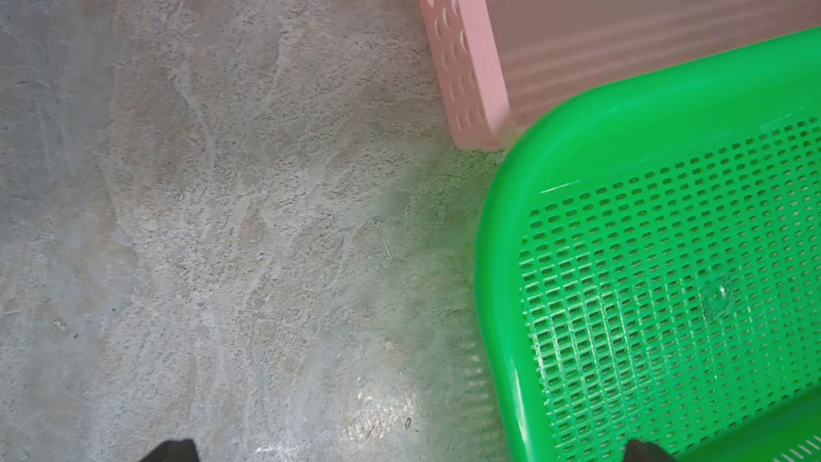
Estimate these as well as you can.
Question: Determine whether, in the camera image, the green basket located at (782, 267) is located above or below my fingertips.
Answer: above

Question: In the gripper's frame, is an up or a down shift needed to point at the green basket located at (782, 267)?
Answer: down

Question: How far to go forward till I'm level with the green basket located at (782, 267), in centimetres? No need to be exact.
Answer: about 19 cm

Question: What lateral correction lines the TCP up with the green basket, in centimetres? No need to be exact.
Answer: right 24 cm

